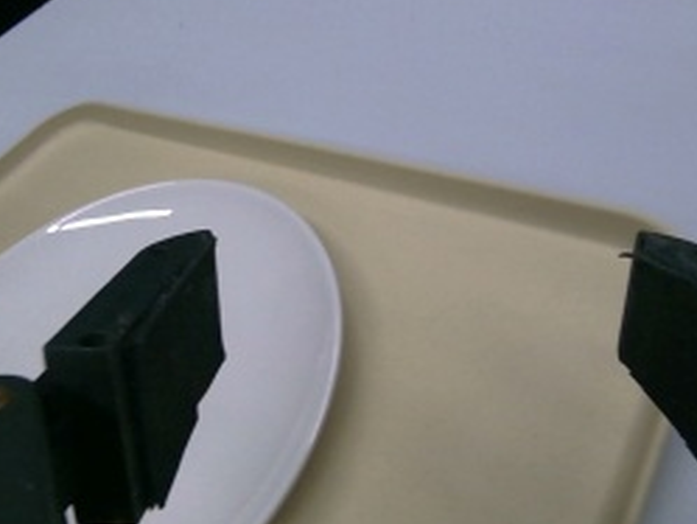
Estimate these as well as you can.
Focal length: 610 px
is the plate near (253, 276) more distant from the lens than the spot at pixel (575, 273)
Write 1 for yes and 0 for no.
1

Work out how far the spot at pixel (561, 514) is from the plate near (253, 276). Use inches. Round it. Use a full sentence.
The spot at pixel (561, 514) and the plate near (253, 276) sit about 6 in from each other.

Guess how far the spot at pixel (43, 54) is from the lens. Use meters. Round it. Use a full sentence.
In this image, the depth of the spot at pixel (43, 54) is roughly 0.49 m.

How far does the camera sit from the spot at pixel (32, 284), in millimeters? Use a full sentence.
The camera is separated from the spot at pixel (32, 284) by 292 mm.

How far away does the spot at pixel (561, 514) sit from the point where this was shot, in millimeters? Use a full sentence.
Looking through the camera, the spot at pixel (561, 514) is about 169 mm away.

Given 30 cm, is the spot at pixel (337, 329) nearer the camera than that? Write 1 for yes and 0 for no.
1

